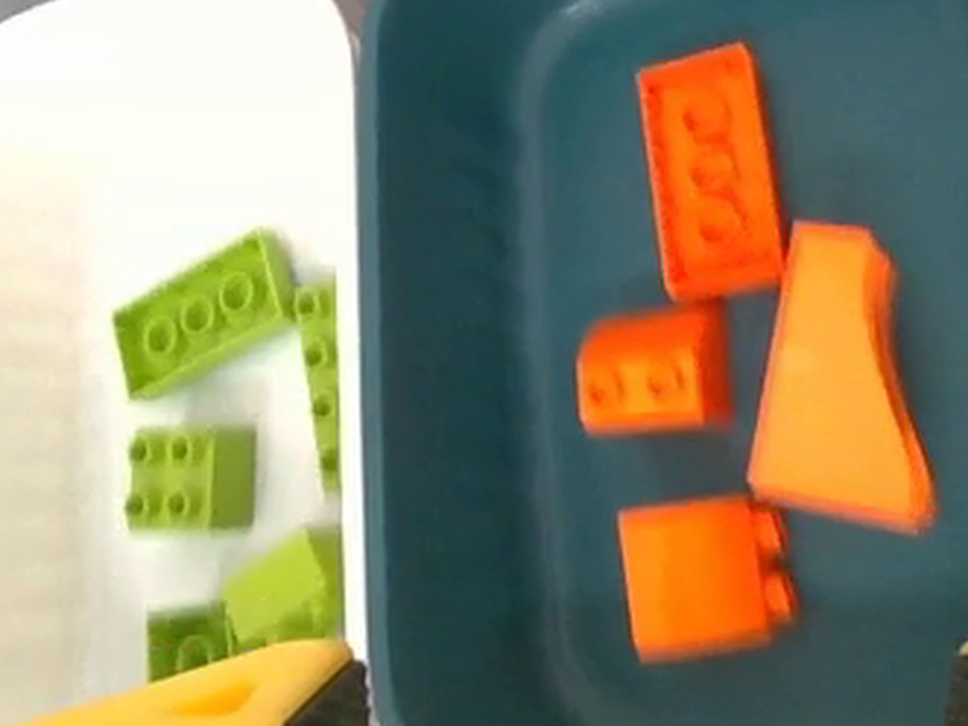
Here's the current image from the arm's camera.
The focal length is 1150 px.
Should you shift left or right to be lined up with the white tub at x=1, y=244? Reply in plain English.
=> Compared with the jaws, the white tub at x=1, y=244 is off to the left.
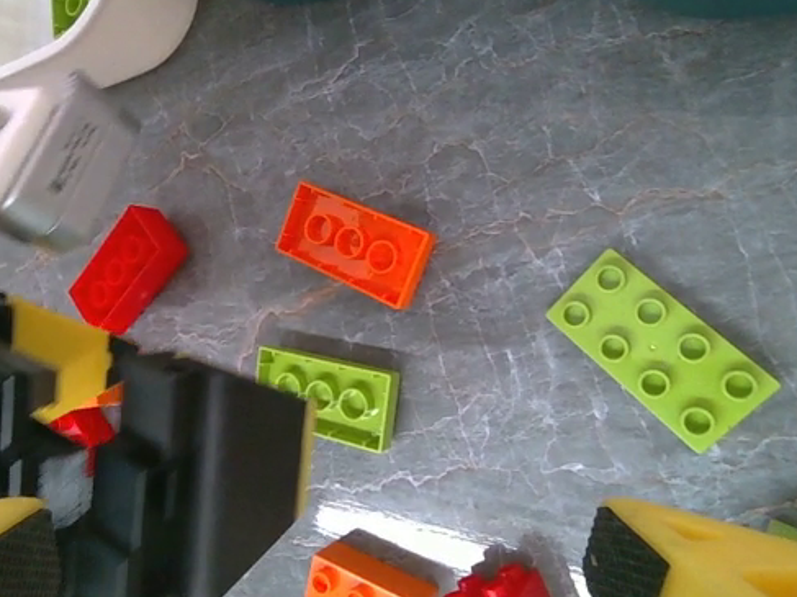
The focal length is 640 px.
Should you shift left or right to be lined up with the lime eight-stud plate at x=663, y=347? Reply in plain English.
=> Compared with the jaws, the lime eight-stud plate is off to the right.
